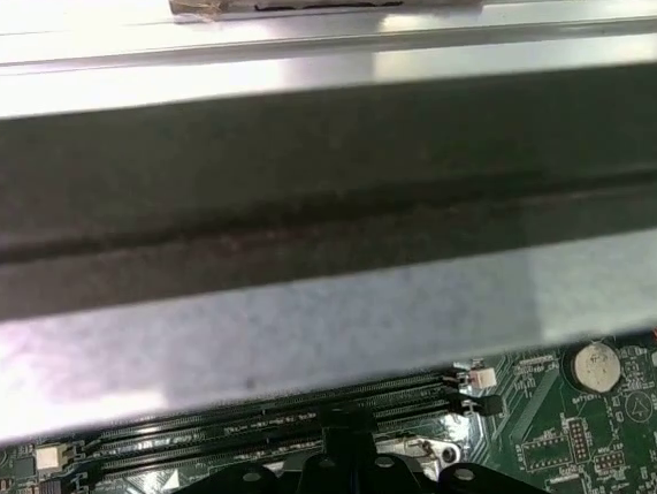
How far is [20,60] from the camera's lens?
19.4cm

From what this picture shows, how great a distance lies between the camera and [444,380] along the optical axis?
175 mm

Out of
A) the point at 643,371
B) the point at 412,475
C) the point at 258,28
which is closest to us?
the point at 412,475

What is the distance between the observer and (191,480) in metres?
0.162

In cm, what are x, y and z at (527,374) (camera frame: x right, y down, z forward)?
(8.1, 5.2, 18.6)

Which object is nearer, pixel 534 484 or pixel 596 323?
pixel 596 323

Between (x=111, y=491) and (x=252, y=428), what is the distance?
0.054m

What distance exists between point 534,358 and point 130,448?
160 mm

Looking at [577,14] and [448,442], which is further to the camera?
[577,14]

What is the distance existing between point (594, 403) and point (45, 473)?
206 millimetres

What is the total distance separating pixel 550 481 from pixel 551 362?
0.154 ft

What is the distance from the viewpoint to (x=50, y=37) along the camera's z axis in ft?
0.651

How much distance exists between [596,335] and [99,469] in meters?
0.163

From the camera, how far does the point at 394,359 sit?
111 millimetres

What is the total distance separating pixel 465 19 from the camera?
0.230 meters

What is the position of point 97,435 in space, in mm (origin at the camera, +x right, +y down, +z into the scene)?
(-80, 65, 153)

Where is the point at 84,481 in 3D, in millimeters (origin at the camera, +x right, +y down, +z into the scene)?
(-81, 78, 146)

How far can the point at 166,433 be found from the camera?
0.162 metres

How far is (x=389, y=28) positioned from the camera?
22.4 cm

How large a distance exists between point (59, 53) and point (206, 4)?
6.9cm

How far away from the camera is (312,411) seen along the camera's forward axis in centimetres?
17.0

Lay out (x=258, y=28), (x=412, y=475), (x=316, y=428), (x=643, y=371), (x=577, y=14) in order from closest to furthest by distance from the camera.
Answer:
(x=412, y=475) → (x=316, y=428) → (x=643, y=371) → (x=258, y=28) → (x=577, y=14)

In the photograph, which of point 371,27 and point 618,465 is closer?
point 618,465
